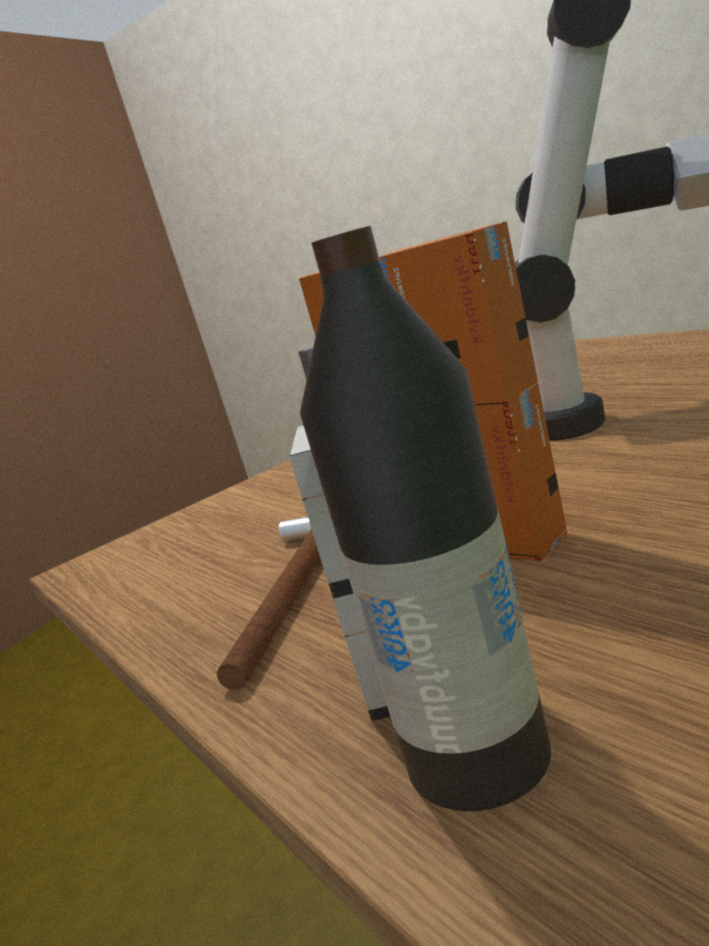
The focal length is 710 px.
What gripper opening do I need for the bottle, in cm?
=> 8.4 cm
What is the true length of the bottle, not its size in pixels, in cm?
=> 31.1 cm
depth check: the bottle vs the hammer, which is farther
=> the hammer
